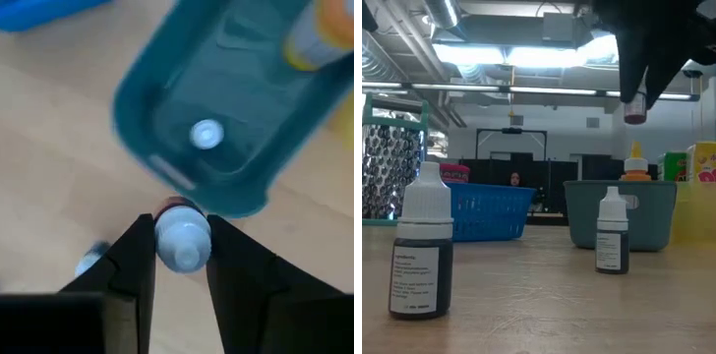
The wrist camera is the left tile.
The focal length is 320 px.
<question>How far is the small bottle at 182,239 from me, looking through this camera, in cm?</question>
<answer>8.8 cm</answer>
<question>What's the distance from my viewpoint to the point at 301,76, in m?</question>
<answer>0.217 m</answer>
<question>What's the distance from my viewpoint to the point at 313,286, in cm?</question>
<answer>6.4 cm</answer>
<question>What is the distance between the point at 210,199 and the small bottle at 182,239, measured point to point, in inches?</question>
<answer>4.0 in</answer>
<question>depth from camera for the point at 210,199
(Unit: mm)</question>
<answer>188 mm</answer>
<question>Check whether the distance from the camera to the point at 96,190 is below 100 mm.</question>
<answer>No</answer>
